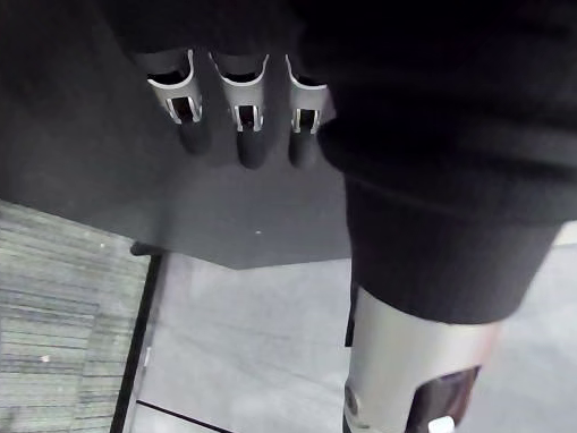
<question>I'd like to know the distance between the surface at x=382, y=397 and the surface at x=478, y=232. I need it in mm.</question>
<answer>54 millimeters</answer>
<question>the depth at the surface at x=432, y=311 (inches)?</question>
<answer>2.8 inches</answer>
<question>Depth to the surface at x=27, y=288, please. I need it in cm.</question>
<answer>66.4 centimeters</answer>
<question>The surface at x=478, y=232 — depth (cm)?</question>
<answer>5.9 centimeters</answer>
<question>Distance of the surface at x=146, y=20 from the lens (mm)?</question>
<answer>75 millimeters</answer>
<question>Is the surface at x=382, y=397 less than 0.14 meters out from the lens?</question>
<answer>Yes</answer>
